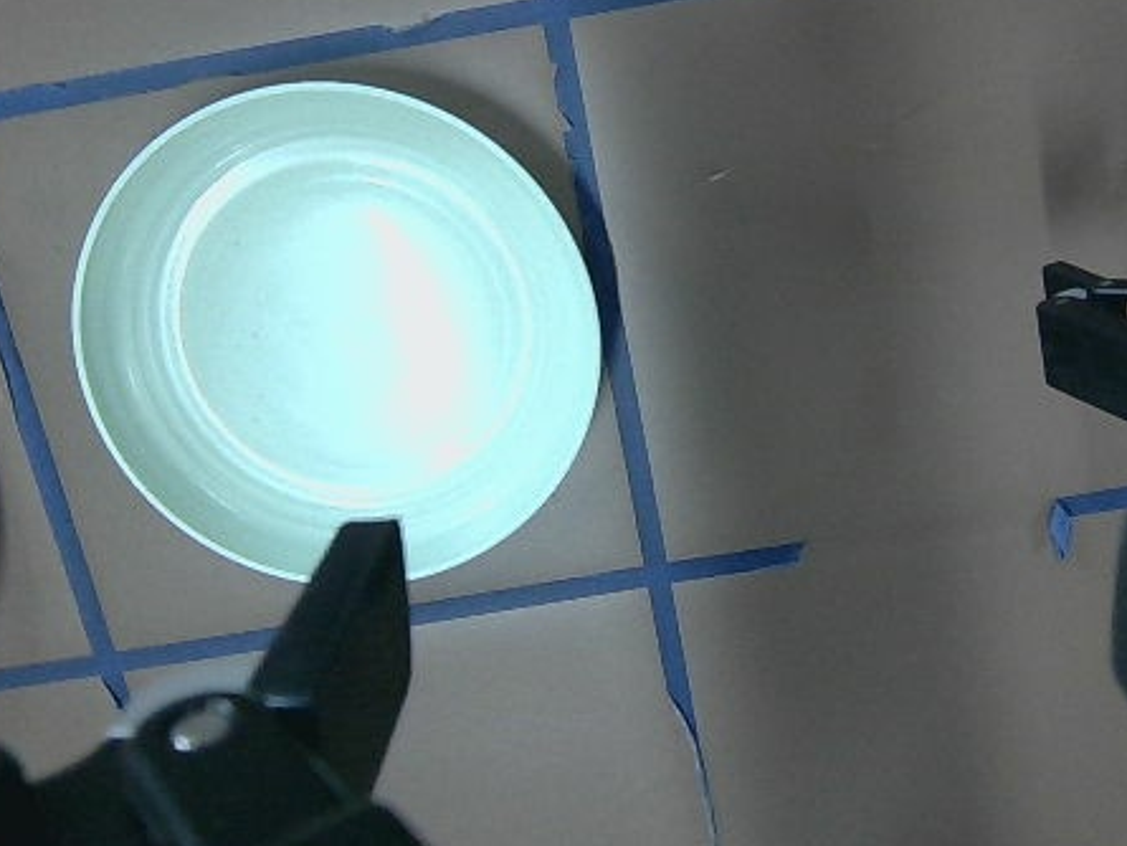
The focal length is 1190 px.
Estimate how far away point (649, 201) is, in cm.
45.8
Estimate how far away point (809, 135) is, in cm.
45.3
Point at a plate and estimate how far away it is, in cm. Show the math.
Pixel: (338, 328)
Edges: (72, 331), (601, 331)
Apparent size = 601 - 72 = 529 px
Actual size ≈ 19.8 cm
Depth = focal length * actual size / apparent size = 1190 * 19.8 / 529 = 44.5 cm
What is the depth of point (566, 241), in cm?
43.7
